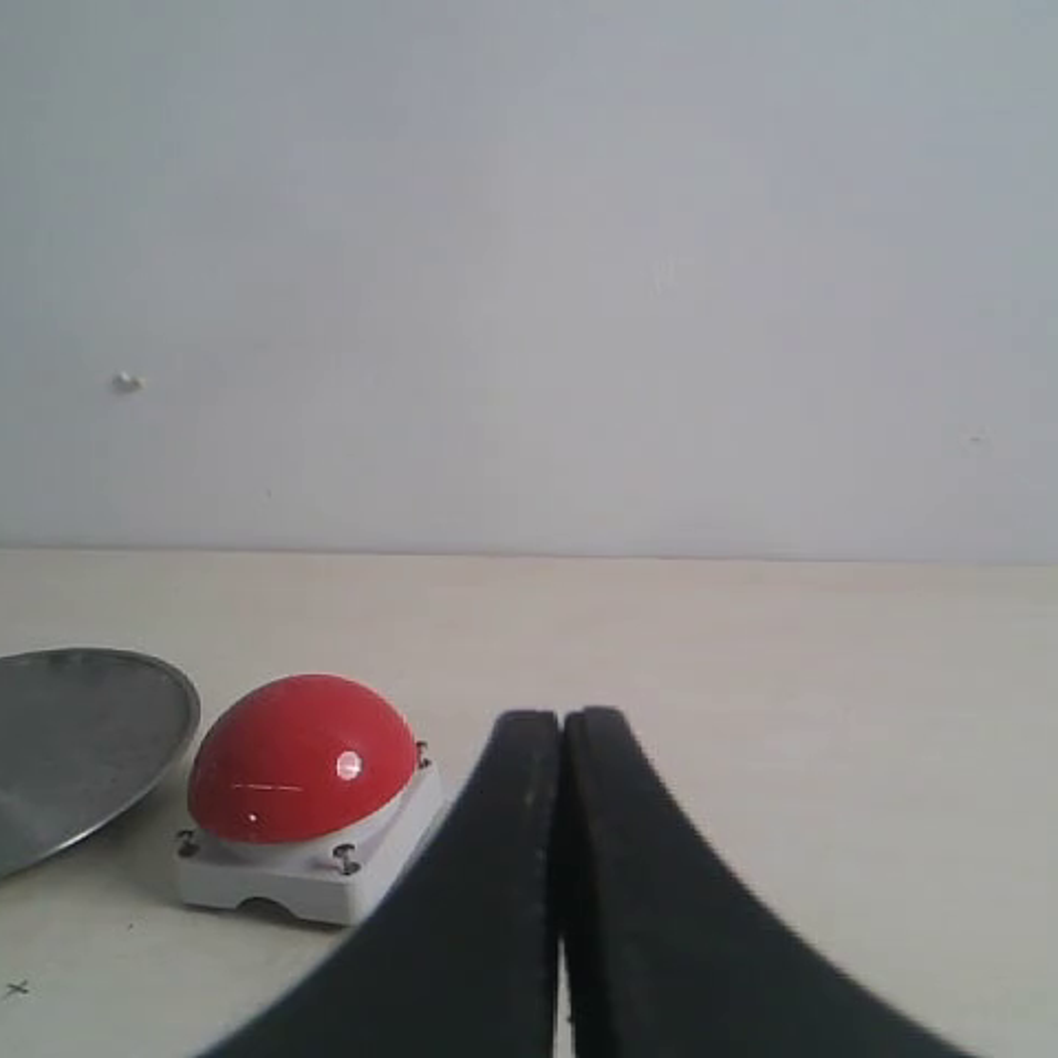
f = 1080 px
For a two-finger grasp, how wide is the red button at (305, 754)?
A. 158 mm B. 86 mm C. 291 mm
B. 86 mm
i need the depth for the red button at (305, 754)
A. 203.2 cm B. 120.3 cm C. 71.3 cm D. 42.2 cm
D. 42.2 cm
